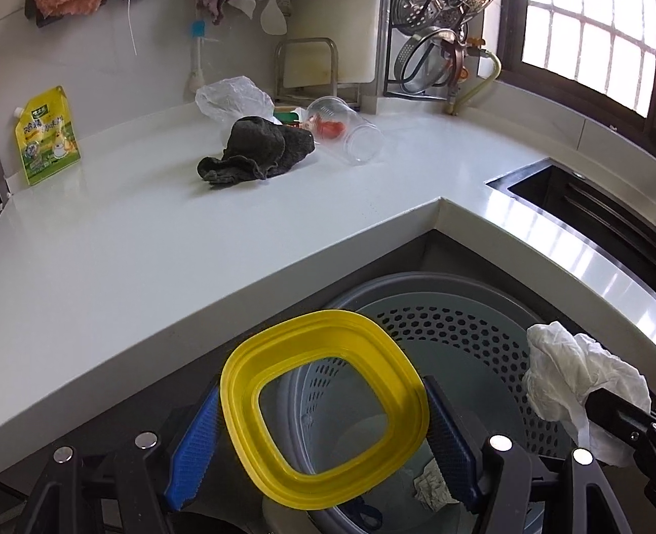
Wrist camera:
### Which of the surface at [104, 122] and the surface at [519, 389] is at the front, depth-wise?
surface at [519, 389]

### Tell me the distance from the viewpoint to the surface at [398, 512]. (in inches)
12.3

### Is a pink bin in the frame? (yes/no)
No

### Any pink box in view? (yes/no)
No

